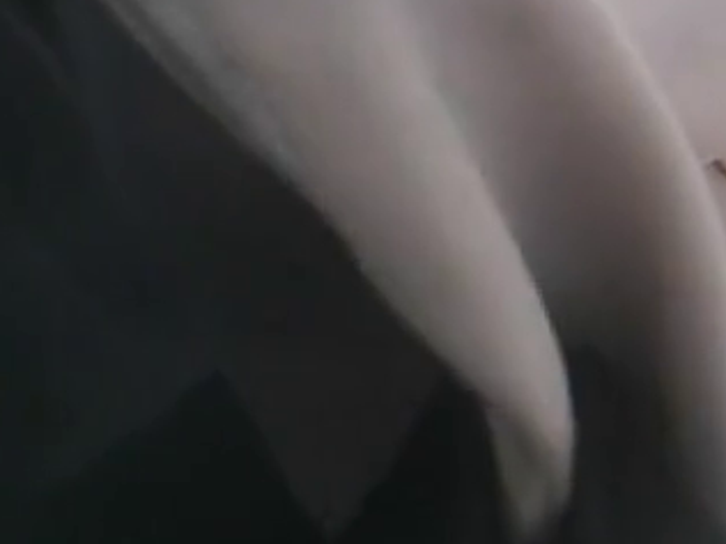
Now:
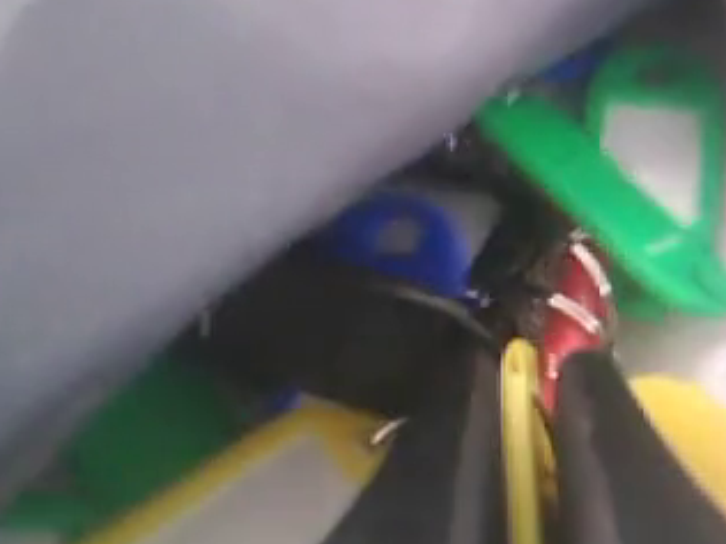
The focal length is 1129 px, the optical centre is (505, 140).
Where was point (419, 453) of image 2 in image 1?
on the gripper
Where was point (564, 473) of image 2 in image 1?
on the gripper
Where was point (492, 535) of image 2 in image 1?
on the gripper
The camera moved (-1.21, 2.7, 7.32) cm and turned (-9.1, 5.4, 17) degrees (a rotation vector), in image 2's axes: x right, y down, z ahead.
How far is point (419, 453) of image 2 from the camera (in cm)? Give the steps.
Same point in image 1: it moves with the camera, so can't triangulate
Estimated depth ~ 9.5 cm
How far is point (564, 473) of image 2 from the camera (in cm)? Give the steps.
Same point in image 1: it moves with the camera, so can't triangulate
Estimated depth ~ 9.5 cm
